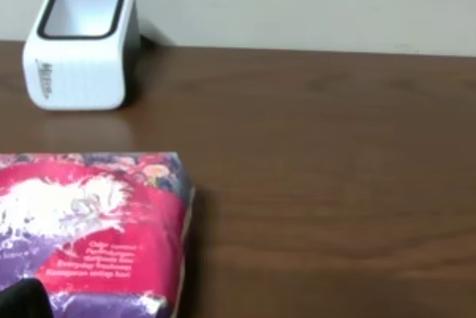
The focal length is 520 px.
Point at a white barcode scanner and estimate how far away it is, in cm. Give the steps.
Location: (86, 30)
Edge pixels: (24, 46), (127, 46)
Size in pixels = 127 - 24 = 103 px
Actual size ~ 8.9 cm
Distance = focal length * actual size / size in pixels = 520 * 8.9 / 103 = 44.9 cm
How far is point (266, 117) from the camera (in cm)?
47.8
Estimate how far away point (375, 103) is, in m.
0.51
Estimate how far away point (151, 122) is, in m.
0.46
